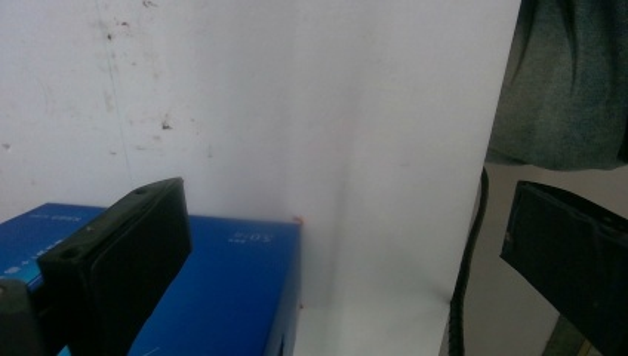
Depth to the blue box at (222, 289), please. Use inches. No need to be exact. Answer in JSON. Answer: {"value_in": 8}
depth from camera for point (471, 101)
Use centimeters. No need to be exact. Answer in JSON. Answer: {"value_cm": 24}
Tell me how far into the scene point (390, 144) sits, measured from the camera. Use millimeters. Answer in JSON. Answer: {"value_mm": 253}
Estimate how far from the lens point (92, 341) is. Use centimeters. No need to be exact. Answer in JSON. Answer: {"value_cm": 6}
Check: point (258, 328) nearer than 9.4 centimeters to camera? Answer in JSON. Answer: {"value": false}
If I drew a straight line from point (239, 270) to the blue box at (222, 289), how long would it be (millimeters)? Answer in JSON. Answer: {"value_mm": 21}
